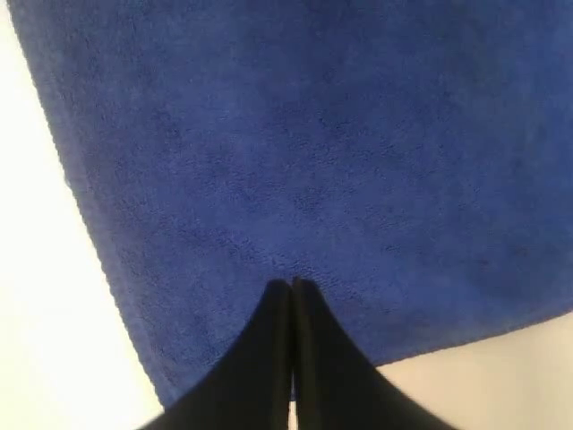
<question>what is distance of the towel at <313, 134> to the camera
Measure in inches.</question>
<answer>6.5in</answer>
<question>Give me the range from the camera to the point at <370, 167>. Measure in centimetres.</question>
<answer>17.1cm</answer>
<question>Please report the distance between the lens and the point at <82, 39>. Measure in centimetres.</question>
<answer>14.3cm</answer>
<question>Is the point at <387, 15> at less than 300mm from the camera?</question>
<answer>yes</answer>
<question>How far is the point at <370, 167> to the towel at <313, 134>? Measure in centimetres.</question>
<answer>2.6cm</answer>
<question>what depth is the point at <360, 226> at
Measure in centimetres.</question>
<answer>17.3cm</answer>
